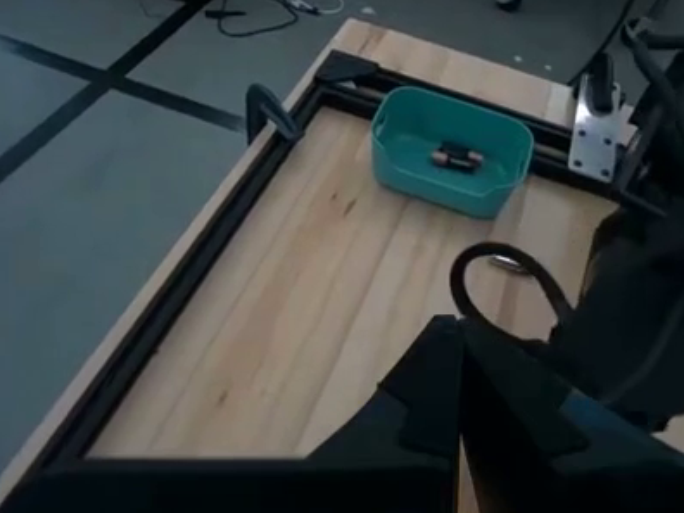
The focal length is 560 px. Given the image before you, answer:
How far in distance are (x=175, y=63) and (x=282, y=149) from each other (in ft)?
5.322

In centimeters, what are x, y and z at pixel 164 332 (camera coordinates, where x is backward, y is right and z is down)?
(-45.6, -13.7, 5.9)

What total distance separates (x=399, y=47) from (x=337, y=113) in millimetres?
164

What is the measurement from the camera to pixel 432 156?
0.583 metres

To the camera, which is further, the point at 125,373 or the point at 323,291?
the point at 323,291

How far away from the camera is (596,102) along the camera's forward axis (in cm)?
65.1

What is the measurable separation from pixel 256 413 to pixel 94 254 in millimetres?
1222

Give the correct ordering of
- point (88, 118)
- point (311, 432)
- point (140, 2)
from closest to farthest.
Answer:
point (311, 432) → point (88, 118) → point (140, 2)

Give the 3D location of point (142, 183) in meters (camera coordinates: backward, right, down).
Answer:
(-1.659, -0.563, -0.208)

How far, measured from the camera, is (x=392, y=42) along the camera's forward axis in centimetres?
72.8

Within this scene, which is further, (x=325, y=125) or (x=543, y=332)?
(x=325, y=125)

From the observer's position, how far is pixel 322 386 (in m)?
0.439

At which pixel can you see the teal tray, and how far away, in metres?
(449, 147), 0.592 metres

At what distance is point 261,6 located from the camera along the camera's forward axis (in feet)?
7.500

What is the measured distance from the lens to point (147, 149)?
68.70 inches

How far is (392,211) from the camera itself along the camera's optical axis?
1.810ft

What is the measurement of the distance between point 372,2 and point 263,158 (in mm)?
2062

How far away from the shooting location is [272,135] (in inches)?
23.04
